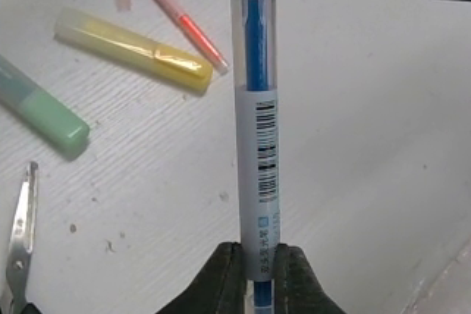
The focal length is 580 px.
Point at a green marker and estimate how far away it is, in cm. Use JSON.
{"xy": [12, 90], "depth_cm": 39.3}
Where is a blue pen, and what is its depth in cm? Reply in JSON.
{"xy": [257, 126], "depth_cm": 12.7}
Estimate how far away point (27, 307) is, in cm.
36.3
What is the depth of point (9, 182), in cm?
38.4
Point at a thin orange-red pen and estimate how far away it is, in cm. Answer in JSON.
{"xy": [168, 0], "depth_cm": 45.4}
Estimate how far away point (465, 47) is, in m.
0.546
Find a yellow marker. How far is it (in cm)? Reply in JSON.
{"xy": [134, 52], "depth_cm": 42.6}
